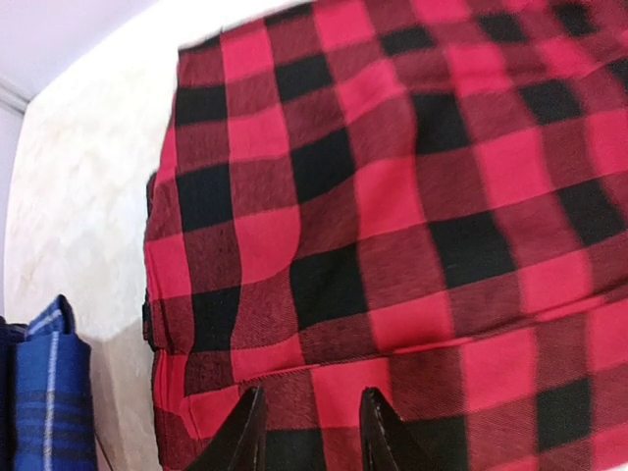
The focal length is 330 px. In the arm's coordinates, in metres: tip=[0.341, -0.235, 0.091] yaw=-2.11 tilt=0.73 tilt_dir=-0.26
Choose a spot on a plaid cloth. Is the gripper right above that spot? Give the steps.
Plaid cloth: at (389, 211)
Where the gripper would land: (346, 369)
Error right in the image: about 0.025 m
Error up in the image: about 0.083 m
Image right, in the arm's axes = (cos(yaw), sin(yaw)) = (cos(-2.11), sin(-2.11)) = (-0.513, -0.858)
Image up, in the arm's axes = (-sin(yaw), cos(yaw)) = (0.858, -0.513)
Move = error right * image right + error up * image up = 0.025 * (-0.513, -0.858) + 0.083 * (0.858, -0.513) = (0.058, -0.064) m
Goal = tip + move = (0.341, -0.235) + (0.058, -0.064) = (0.399, -0.299) m
Distance to move = sqrt(0.058^2 + (-0.064)^2) = 0.086 m
Lined up (within 0.02 m)? 0.086 >= 0.02, so no
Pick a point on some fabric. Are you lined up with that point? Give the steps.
Fabric: at (53, 392)
Where the gripper would land: (346, 369)
Error right in the image: about -0.126 m
Error up in the image: about -0.019 m
Image right, in the arm's axes = (cos(yaw), sin(yaw)) = (cos(-2.11), sin(-2.11)) = (-0.513, -0.858)
Image up, in the arm's axes = (-sin(yaw), cos(yaw)) = (0.858, -0.513)
Move = error right * image right + error up * image up = -0.126 * (-0.513, -0.858) + (-0.019) * (0.858, -0.513) = (0.048, 0.118) m
Goal = tip + move = (0.341, -0.235) + (0.048, 0.118) = (0.389, -0.117) m
Distance to move = sqrt(0.048^2 + 0.118^2) = 0.127 m
Lined up (within 0.02 m)? 0.127 >= 0.02, so no
